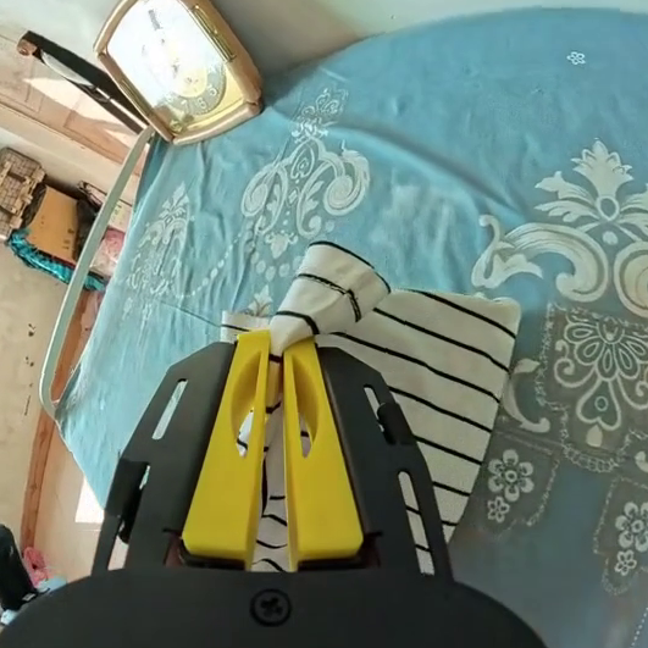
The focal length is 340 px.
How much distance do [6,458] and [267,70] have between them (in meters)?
4.740

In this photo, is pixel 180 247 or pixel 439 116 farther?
pixel 180 247

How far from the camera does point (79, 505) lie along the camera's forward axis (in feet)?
7.870

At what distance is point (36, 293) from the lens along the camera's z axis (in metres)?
2.948

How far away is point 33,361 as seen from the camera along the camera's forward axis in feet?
9.913

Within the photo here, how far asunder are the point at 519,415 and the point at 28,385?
4540 mm

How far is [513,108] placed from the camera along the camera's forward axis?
0.413 m

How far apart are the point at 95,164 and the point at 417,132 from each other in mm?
2604

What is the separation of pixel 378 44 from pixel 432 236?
526 mm

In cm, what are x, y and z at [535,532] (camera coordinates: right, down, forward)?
(21.4, 19.6, 26.3)

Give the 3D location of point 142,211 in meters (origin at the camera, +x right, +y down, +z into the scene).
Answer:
(-0.646, -0.418, 1.088)

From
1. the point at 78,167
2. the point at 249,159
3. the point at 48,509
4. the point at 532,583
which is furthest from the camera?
the point at 48,509

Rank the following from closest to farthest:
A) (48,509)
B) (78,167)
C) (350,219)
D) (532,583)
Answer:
(532,583), (350,219), (78,167), (48,509)

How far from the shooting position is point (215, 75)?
749 millimetres

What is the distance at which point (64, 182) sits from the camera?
2281 mm

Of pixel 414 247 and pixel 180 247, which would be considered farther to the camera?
pixel 180 247

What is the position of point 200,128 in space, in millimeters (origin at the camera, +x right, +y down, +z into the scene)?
(-371, -627, 942)

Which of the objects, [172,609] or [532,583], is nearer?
[172,609]

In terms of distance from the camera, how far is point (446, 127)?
0.473 metres

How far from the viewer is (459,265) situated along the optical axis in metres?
0.414

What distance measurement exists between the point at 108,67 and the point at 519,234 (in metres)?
1.243

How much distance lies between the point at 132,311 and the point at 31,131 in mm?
2099

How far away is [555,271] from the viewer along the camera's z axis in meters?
0.343
